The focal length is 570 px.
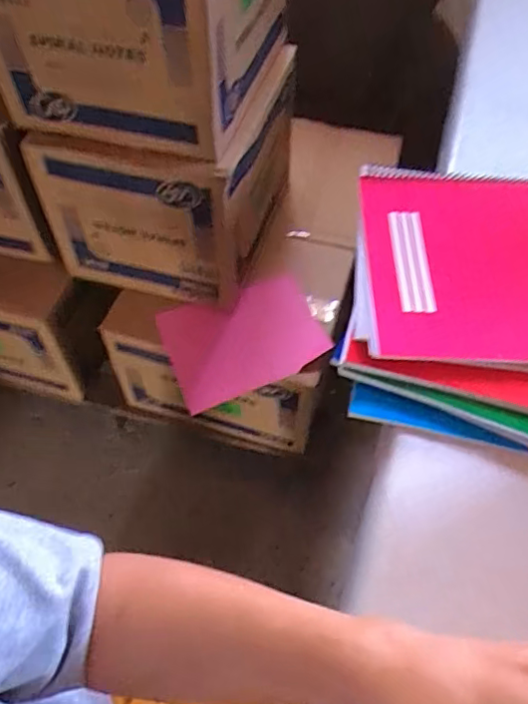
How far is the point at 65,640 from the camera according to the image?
10.95 inches

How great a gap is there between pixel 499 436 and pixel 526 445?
0.021 metres

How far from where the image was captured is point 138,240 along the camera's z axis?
94.0 cm

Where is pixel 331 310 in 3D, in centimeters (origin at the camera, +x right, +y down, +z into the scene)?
(12.6, -7.7, 105.6)

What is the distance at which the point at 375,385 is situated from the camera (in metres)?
0.460

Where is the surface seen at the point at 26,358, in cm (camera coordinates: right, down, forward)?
(-47.5, 1.3, 113.0)

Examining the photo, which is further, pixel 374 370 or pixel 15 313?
pixel 15 313

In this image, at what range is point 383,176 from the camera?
54.4 cm

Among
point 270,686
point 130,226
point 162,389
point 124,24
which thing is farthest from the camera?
point 162,389

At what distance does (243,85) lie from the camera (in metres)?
0.860

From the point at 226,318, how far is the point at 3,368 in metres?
0.511

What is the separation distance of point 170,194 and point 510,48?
777 mm

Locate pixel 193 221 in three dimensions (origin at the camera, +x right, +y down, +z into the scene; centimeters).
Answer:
(-11.0, -20.3, 88.4)

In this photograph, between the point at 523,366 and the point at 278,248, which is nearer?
the point at 523,366

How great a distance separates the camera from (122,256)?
0.983 m

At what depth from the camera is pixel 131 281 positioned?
1029 mm

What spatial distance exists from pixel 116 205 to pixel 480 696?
84.9 centimetres

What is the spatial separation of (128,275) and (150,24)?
45.8cm

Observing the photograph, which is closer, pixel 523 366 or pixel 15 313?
pixel 523 366

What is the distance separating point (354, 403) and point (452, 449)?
0.083 m

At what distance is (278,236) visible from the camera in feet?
3.625

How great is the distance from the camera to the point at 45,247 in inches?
40.61

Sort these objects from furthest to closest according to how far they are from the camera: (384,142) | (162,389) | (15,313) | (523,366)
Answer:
(384,142) > (162,389) > (15,313) > (523,366)
